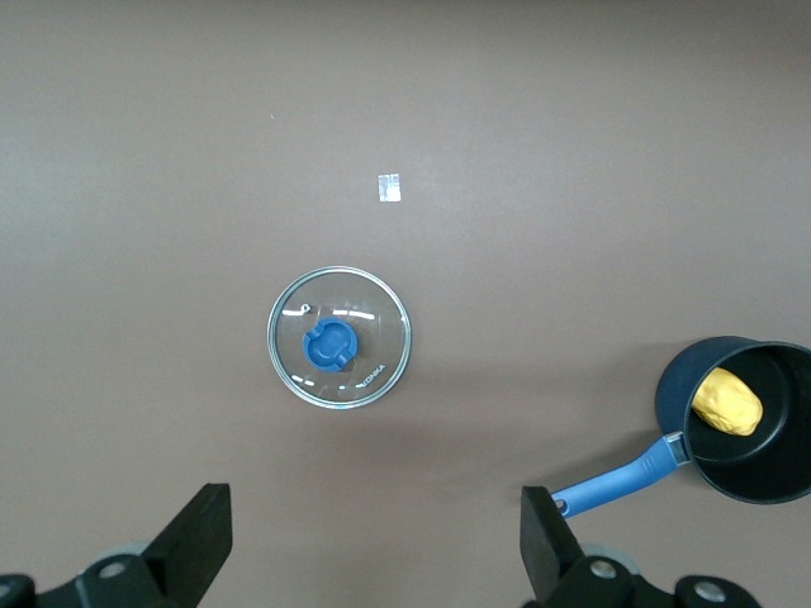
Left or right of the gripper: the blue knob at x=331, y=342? Left!
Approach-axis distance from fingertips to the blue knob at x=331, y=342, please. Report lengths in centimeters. It's 38cm.
